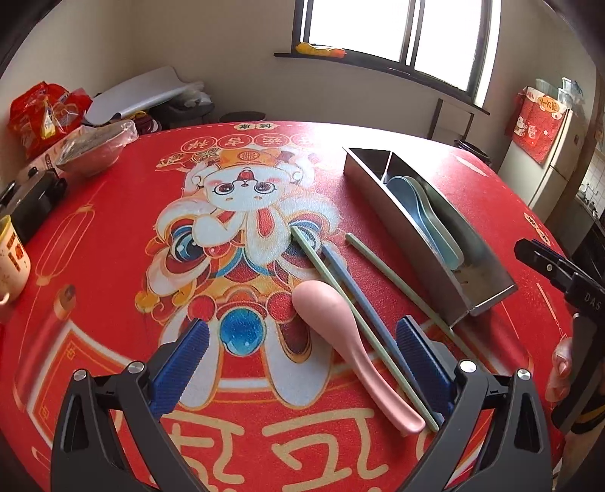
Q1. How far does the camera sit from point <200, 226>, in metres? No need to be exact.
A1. 0.23 metres

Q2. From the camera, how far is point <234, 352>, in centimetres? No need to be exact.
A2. 15 centimetres

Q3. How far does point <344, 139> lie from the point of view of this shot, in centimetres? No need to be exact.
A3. 45 centimetres

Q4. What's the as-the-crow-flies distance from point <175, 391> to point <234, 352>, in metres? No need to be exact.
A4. 0.08 metres

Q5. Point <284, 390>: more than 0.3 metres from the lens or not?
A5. no

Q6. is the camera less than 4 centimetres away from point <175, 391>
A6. no

